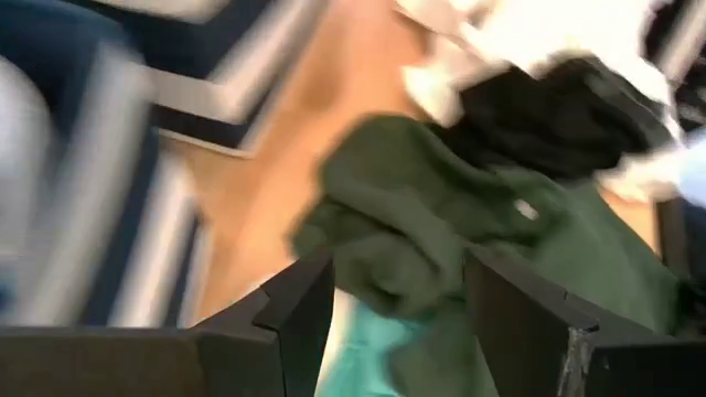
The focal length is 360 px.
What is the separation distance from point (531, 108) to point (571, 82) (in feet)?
0.26

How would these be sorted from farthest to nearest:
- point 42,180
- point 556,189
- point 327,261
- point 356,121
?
point 356,121, point 556,189, point 42,180, point 327,261

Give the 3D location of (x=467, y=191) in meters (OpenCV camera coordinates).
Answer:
(0.123, -0.012, 0.394)

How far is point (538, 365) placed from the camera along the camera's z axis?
6.6 cm

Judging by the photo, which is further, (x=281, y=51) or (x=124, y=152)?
(x=281, y=51)

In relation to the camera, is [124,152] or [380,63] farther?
[380,63]

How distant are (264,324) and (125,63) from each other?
0.17 m

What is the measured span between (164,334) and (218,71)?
27.5 cm

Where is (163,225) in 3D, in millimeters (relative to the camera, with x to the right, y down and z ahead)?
(-134, 16, 247)

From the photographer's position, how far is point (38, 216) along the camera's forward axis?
134 mm

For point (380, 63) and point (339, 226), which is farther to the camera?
point (380, 63)

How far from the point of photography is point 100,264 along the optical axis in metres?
0.17

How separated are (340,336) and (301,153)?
0.719 feet

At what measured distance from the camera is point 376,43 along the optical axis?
521mm

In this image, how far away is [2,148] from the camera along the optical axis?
0.486 ft

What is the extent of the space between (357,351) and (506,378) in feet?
0.88

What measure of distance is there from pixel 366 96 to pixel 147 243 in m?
0.34

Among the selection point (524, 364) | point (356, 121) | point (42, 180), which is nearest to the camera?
point (524, 364)

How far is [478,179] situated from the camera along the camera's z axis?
0.38 meters

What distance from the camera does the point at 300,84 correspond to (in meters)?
0.48

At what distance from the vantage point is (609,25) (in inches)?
17.38

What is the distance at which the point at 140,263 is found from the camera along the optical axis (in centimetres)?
21.6

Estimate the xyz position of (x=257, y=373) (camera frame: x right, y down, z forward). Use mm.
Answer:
(-14, 25, 51)
